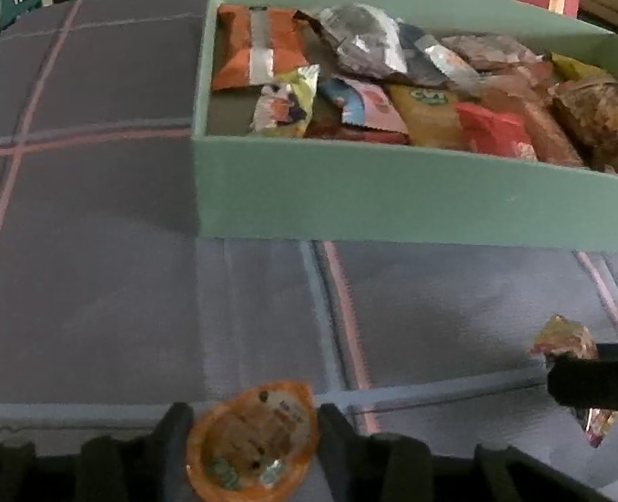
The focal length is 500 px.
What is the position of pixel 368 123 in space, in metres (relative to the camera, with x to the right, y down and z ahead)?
(0.034, -0.072, 0.272)

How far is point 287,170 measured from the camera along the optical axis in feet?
0.658

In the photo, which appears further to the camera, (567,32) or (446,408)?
(567,32)

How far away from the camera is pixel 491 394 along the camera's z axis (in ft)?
0.638

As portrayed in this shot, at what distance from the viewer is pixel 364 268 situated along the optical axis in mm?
228

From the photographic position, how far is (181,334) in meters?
0.193

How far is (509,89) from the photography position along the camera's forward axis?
0.302 metres

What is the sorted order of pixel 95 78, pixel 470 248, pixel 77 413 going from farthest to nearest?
pixel 95 78 → pixel 470 248 → pixel 77 413

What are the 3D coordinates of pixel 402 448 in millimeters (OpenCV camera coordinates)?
(20, 39, 94)

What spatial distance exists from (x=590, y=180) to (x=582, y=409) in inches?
4.34

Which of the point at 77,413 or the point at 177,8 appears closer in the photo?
the point at 77,413

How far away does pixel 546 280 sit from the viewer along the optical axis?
0.241m

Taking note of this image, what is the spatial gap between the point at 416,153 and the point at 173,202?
4.70 inches

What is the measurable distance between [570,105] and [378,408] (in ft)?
0.862

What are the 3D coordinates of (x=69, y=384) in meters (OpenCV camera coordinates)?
(-0.092, 0.051, 0.171)

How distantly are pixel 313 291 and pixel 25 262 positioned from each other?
135 mm

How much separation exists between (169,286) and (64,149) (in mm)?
121

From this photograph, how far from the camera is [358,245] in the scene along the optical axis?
0.236 m

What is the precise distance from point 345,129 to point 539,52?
27.9 cm

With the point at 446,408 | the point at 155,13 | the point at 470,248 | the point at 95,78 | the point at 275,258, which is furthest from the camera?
the point at 155,13

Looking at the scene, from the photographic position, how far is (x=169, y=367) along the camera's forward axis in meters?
0.183

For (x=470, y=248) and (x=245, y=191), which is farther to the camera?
(x=470, y=248)

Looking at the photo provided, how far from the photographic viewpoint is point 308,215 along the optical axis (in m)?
0.222
